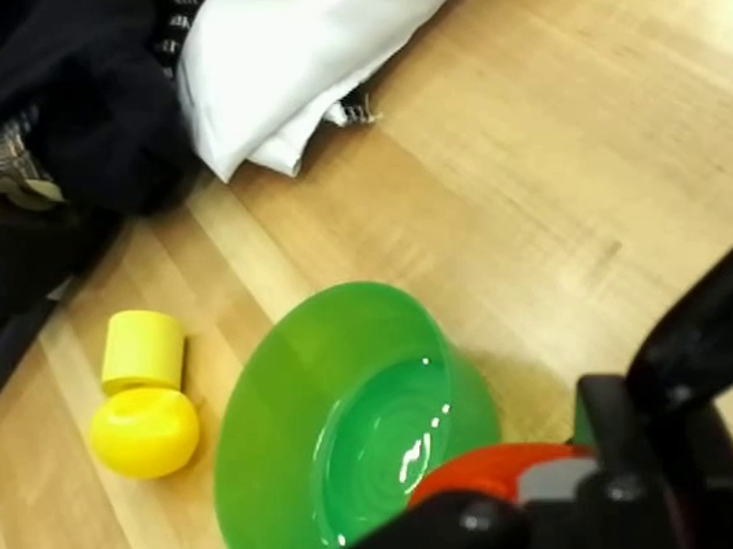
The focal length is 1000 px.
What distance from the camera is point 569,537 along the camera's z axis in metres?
0.121

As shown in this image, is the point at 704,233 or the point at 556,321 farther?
the point at 556,321

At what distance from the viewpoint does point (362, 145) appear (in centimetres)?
49.6

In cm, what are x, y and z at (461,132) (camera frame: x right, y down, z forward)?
(4.3, -6.3, 45.2)

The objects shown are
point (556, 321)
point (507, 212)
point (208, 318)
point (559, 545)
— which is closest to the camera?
point (559, 545)

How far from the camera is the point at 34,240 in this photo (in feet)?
1.923

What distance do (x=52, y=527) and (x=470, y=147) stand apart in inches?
12.25

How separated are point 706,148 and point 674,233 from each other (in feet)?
0.111

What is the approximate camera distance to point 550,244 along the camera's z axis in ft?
1.291

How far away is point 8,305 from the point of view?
0.609m

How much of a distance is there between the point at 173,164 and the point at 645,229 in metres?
0.278

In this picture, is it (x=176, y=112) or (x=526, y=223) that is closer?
(x=526, y=223)

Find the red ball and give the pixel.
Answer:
(481, 474)

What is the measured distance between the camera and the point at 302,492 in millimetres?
419

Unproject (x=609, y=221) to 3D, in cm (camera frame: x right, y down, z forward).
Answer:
(9.3, -2.0, 37.8)

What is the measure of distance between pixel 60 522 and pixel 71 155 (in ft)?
0.645

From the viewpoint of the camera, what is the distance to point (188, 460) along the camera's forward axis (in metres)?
0.494

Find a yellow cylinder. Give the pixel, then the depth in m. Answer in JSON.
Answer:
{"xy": [145, 351], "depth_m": 0.503}

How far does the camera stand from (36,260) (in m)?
0.594
